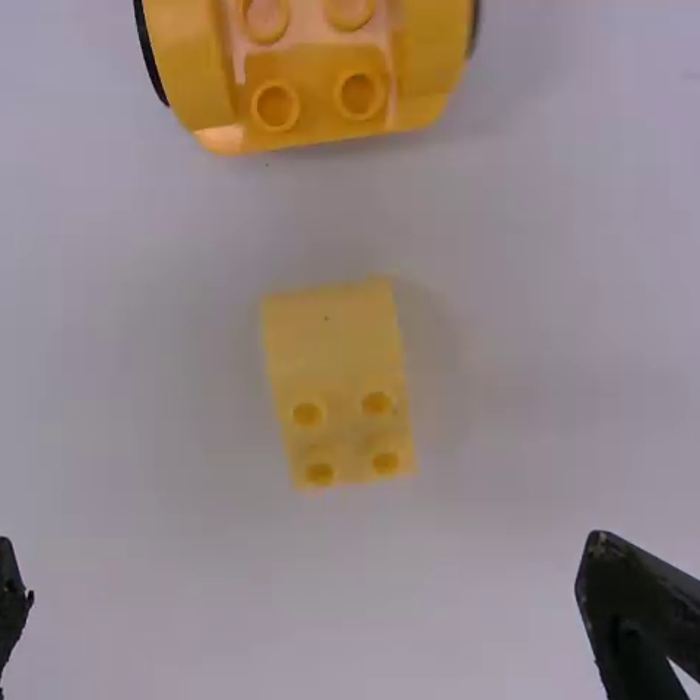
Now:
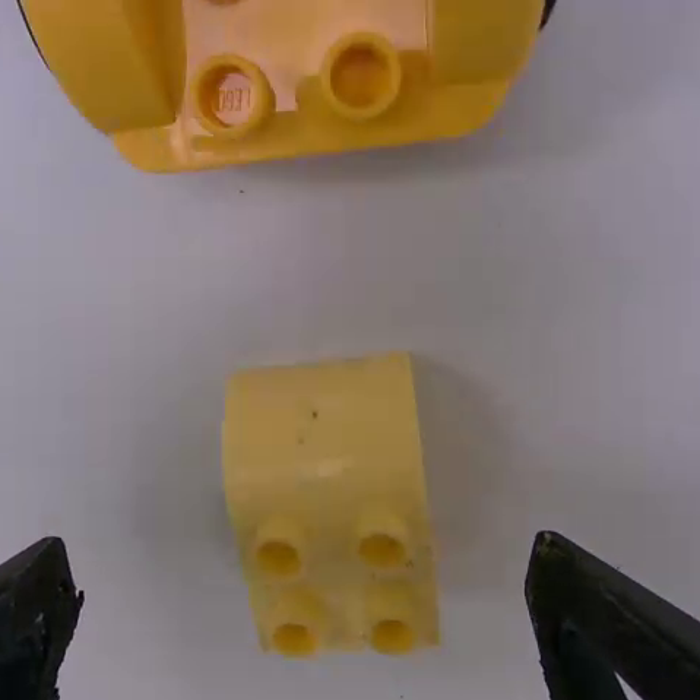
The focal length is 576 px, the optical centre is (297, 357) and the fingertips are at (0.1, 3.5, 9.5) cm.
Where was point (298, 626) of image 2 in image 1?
[323, 464]
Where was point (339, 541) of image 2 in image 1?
[348, 400]
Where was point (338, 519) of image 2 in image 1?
[347, 388]
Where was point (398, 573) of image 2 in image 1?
[388, 419]
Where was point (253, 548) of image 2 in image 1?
[290, 410]
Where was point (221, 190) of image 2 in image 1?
[254, 168]
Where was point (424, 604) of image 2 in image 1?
[406, 439]
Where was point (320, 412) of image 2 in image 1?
[330, 317]
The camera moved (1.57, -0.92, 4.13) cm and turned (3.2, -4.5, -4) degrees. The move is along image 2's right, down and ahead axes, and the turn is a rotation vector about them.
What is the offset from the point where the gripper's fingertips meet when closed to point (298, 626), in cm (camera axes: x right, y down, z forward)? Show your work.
Same point in image 1: (323, 464)
Lens distortion: small
Without the rotation = (323, 464) rotated by (-3.2, 4.5, 4) degrees = (360, 502)
Disparity in y = 502 - 626 = -124 px
Pixels from centre = 502 - 357 = 145 px
Depth = (focal length * move down - pixels from centre * move ahead) / disparity = (576 * (-0.92) - 145 * 4.13) / (-124) = (-529.92 - 598.85) / (-124) = -1128.77 / (-124) = 9.1 cm
Right of the camera = (x - centre x) * depth / focal length = (298 - 297) * 9.1 / 576 = 0.0 cm
Down from the camera = (y - centre y) * depth / focal length = (626 - 357) * 9.1 / 576 = 4.2 cm
Offset = (right, down, depth) - fingertips = (0.0, 4.2, 9.1) - (0.1, 3.5, 9.5) = (-0.1, 0.7, -0.4) cm
Would closing now pinch that exact spot? yes
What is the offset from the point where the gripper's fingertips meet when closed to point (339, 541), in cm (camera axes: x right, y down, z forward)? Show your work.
Same point in image 1: (348, 400)
Lens distortion: small
Without the rotation = (348, 400) rotated by (-3.2, 4.5, 4) degrees = (390, 438)
Disparity in y = 438 - 541 = -103 px
Pixels from centre = 438 - 357 = 81 px
Depth = (focal length * move down - pixels from centre * move ahead) / disparity = (576 * (-0.92) - 81 * 4.13) / (-103) = (-529.92 - 334.53) / (-103) = -864.45 / (-103) = 8.4 cm
Right of the camera = (x - centre x) * depth / focal length = (339 - 297) * 8.4 / 576 = 0.6 cm
Down from the camera = (y - centre y) * depth / focal length = (541 - 357) * 8.4 / 576 = 2.7 cm
Offset = (right, down, depth) - fingertips = (0.6, 2.7, 8.4) - (0.1, 3.5, 9.5) = (0.5, -0.8, -1.1) cm
Would closing now pinch that exact spot? maybe
